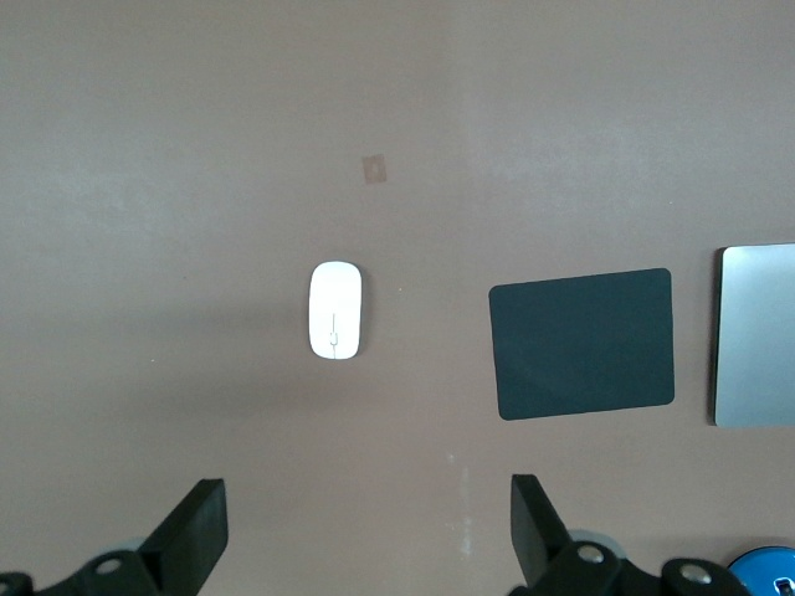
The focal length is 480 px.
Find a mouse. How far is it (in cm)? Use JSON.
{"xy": [336, 286], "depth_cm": 54.1}
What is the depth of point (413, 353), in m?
0.562
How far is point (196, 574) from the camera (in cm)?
13.0
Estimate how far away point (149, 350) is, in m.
0.568
